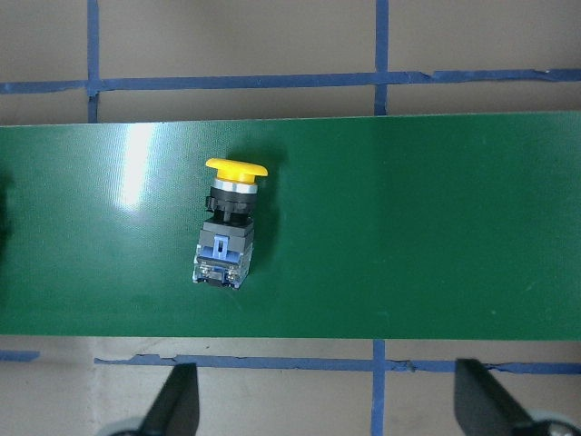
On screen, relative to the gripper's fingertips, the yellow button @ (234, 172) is higher.
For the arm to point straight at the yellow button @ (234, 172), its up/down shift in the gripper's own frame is 3 inches up.
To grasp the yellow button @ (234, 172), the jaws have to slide left.
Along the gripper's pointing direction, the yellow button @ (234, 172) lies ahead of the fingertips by 4 inches.
